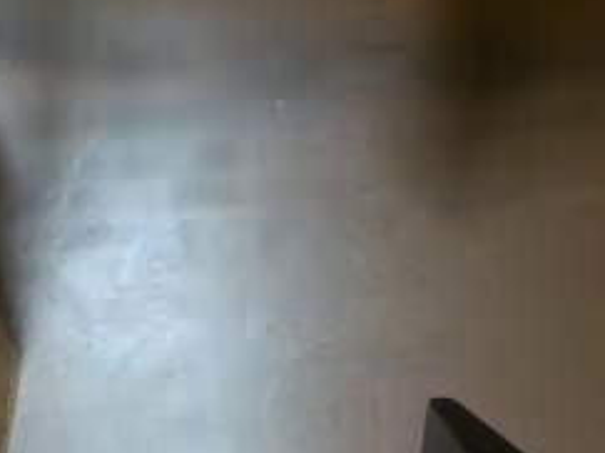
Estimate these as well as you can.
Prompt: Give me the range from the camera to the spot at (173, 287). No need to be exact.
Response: 5 in

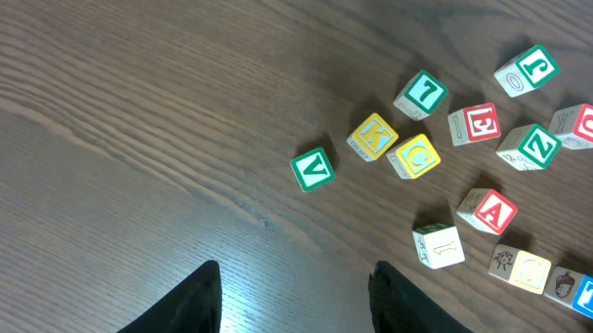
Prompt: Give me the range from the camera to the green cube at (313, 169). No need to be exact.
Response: 11 in

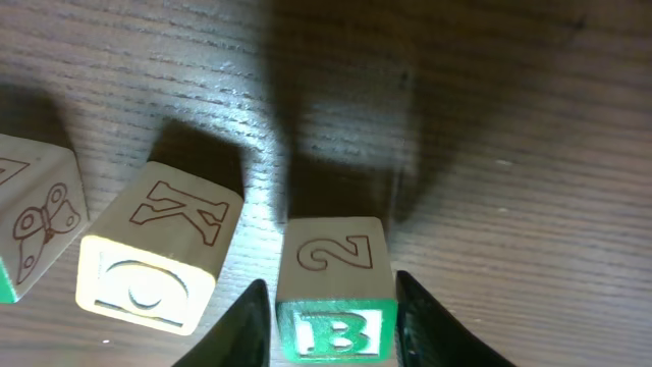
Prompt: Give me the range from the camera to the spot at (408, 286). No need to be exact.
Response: 3 in

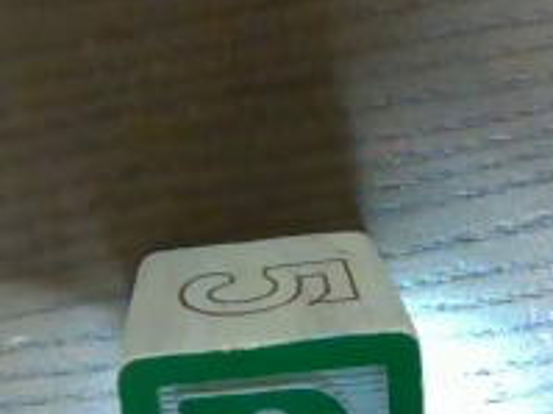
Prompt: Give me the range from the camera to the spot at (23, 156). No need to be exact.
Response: 4 in

